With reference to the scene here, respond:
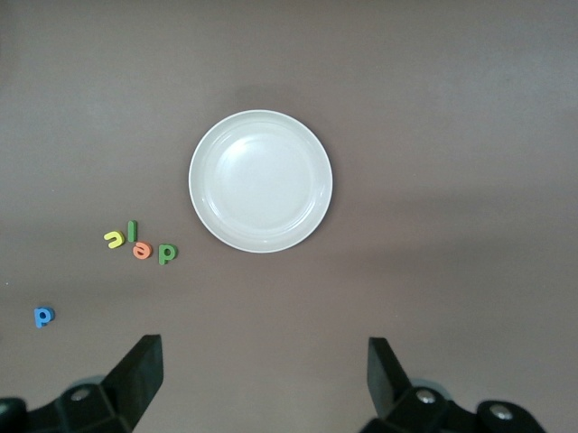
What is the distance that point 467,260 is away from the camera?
1.721ft

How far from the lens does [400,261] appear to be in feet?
1.73

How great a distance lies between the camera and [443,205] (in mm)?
508

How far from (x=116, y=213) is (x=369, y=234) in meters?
0.38

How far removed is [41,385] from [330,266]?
0.53 m

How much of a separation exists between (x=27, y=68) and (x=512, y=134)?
2.234ft

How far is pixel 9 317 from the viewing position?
1.838 feet

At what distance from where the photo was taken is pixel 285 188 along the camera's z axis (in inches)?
19.80

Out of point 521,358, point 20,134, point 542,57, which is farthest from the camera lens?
point 521,358

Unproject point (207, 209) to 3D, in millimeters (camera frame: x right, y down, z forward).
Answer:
(-120, -12, 501)

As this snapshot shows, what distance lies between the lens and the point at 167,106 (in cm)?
48.6

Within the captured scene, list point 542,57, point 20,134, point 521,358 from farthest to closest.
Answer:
1. point 521,358
2. point 20,134
3. point 542,57

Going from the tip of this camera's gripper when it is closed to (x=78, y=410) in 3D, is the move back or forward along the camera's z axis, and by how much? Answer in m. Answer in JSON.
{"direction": "back", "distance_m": 0.066}

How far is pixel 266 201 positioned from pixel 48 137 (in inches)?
12.89

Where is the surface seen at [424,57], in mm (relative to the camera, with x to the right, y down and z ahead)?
(180, -217, 467)

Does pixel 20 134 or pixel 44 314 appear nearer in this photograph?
pixel 20 134

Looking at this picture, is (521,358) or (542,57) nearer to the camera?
(542,57)

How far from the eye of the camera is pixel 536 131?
48.4 cm

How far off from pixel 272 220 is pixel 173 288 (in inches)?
7.51

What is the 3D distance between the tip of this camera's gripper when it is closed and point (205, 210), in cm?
36.0

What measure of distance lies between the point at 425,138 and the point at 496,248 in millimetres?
200

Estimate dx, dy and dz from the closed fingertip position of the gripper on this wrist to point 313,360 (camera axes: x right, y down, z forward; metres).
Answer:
(0.047, 0.172, 0.401)

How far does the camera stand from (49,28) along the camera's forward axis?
0.47 meters

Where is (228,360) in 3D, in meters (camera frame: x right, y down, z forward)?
(-0.102, 0.233, 0.569)

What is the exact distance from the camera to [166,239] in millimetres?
527

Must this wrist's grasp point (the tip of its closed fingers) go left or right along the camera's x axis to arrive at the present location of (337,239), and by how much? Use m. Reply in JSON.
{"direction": "right", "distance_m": 0.079}
